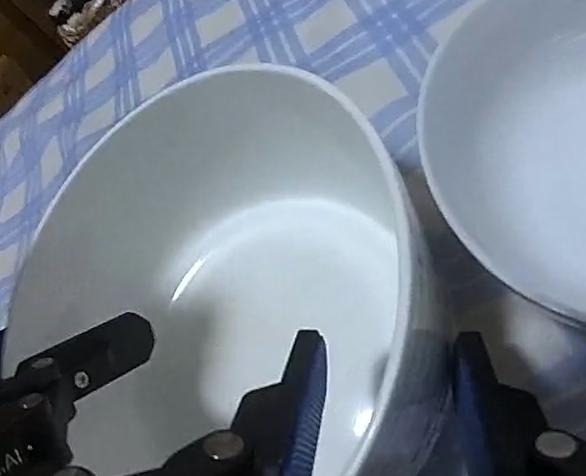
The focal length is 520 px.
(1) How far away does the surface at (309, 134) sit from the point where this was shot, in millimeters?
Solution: Approximately 163 mm.
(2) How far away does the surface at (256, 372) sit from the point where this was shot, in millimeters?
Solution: Approximately 181 mm.
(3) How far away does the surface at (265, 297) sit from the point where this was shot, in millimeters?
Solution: Approximately 192 mm.
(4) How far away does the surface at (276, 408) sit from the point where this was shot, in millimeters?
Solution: Approximately 93 mm.
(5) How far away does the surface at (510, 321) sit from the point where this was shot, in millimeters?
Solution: Approximately 143 mm.
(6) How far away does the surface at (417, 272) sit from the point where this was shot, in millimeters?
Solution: Approximately 100 mm.
